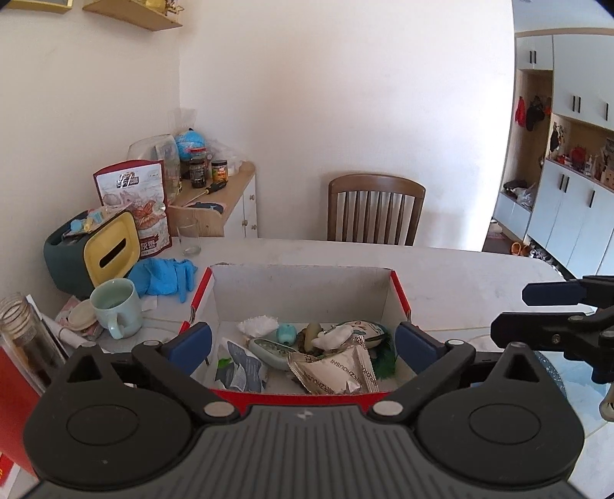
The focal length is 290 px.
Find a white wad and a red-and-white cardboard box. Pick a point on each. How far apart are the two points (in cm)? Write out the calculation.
White wad: pixel (258, 324), depth ≈ 42.0 cm
Red-and-white cardboard box: pixel (299, 287), depth ≈ 43.0 cm
Gap in the image plane ≈ 8.3 cm
Depth gap = 43.0 − 42.0 = 1.0 cm
Total distance = √(gap in the image plane² + depth gap²) = √(8.3² + 1.0²) = 8.4 cm
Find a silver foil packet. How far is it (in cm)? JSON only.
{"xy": [333, 370], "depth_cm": 30.0}
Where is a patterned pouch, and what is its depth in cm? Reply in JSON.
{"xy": [364, 330], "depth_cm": 38.4}
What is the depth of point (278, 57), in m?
0.993
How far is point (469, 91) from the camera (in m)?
1.028
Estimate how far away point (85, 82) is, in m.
0.464
